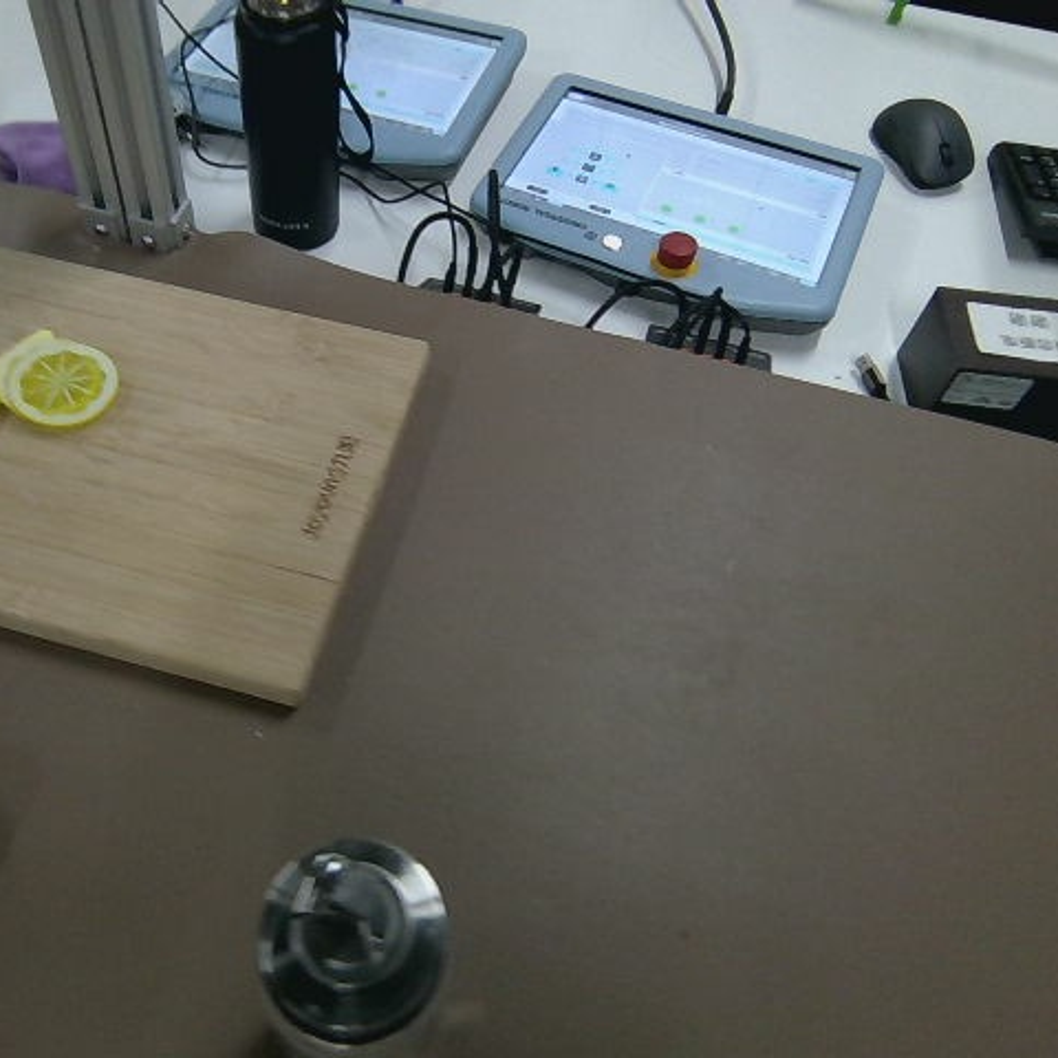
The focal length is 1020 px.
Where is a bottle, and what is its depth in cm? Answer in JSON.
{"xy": [287, 71], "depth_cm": 68.6}
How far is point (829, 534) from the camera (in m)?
0.557
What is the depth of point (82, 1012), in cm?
41.4
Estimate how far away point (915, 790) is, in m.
0.485
